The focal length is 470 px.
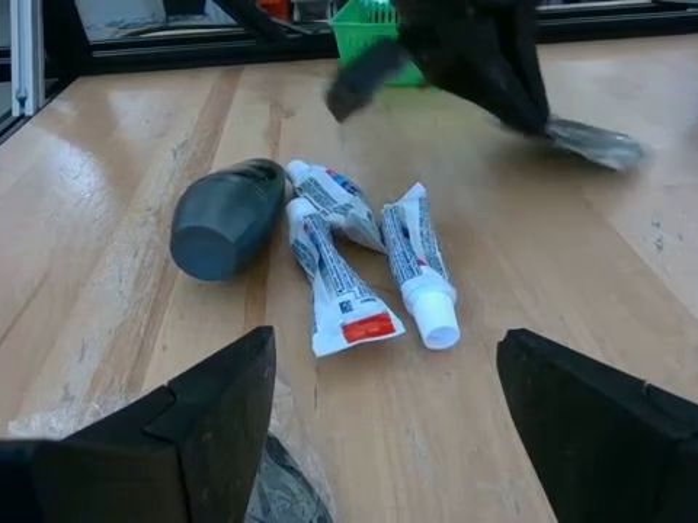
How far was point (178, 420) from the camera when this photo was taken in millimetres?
63

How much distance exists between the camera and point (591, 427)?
0.242 feet

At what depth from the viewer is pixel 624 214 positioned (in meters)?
0.26

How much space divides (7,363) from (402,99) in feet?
1.11

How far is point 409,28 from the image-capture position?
9.59 inches

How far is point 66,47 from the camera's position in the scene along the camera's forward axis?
0.48 meters

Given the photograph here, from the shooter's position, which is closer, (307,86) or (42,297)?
(42,297)

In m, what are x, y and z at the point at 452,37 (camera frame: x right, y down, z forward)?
(0.053, -0.115, 0.244)

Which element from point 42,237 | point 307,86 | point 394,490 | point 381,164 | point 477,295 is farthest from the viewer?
point 307,86

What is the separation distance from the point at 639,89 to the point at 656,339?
30.0 centimetres

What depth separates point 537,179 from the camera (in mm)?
297

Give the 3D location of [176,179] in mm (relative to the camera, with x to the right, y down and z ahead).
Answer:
(-115, -55, 313)

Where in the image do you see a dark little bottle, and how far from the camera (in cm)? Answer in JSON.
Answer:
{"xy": [224, 220], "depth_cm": 20.7}

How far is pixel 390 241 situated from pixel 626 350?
107 mm

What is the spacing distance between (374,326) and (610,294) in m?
0.11

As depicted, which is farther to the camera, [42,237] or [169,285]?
[42,237]

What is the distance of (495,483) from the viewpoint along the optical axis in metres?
0.15

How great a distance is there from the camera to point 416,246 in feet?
0.70
